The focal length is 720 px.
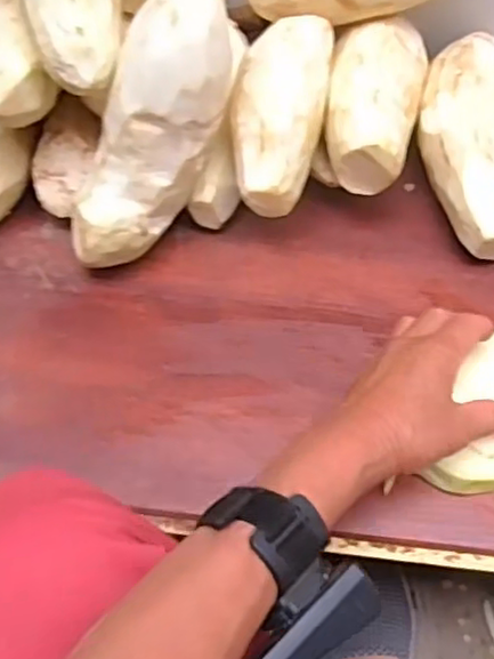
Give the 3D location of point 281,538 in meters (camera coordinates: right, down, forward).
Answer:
(0.017, 0.094, 0.332)

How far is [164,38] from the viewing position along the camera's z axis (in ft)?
1.44

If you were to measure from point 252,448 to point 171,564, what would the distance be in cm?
13.9

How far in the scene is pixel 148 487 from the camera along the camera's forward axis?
46.5cm

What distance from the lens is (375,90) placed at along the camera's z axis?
19.27 inches

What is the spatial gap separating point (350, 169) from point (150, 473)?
238 millimetres

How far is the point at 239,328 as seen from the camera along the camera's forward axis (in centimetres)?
50.8

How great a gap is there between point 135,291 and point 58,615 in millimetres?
237

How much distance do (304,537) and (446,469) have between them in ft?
0.46

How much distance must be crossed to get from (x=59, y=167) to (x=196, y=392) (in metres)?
0.18

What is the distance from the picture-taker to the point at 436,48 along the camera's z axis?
1.853 feet

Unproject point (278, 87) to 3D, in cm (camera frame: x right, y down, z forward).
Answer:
(2.2, -16.0, 48.0)

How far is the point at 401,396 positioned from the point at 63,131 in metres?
0.30

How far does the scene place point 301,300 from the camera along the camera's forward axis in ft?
1.69

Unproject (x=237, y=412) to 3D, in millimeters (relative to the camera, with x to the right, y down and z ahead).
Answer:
(-4, 54, 479)

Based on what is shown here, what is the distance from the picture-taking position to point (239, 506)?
13.38 inches

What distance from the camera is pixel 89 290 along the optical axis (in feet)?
1.74

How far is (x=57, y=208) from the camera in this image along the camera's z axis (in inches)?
21.05
